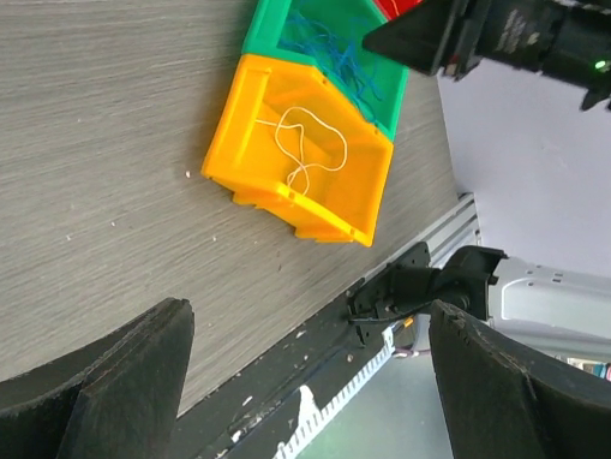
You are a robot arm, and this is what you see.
[request] If I drew a straight line from the spot at pixel [202, 127] to the spot at pixel [219, 186], how long would it be? I need it in cm. No need to be exact. Format: JSON
[reply] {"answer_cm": 5}
[request] If I drew a straight line from the spot at pixel [379, 315] to the spot at pixel [450, 106], how long would it be? I need it in cm. No need to be exact. Format: JSON
[reply] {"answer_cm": 39}
[request] If I drew a straight line from the spot at pixel [192, 236] to the spot at pixel [408, 427], how long would it be? I need it in cm. No need to be exact. Format: JSON
[reply] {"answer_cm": 46}
[request] Looking at this photo, what's the depth of the spot at pixel [219, 186]? I need it in cm. No need to be exact. Format: JSON
[reply] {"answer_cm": 44}
[request] 140 centimetres: is the spot at pixel [379, 315] farther than that from the camera? Format: JSON
[reply] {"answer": false}
[request] How far back from the lens is the spot at pixel [556, 216]? I need it in cm. No need to be exact. Format: JSON
[reply] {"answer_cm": 79}
[request] Compute the depth of the spot at pixel [450, 106] in camera coordinates. I need it in cm. No need to be exact. Format: JSON
[reply] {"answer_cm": 79}
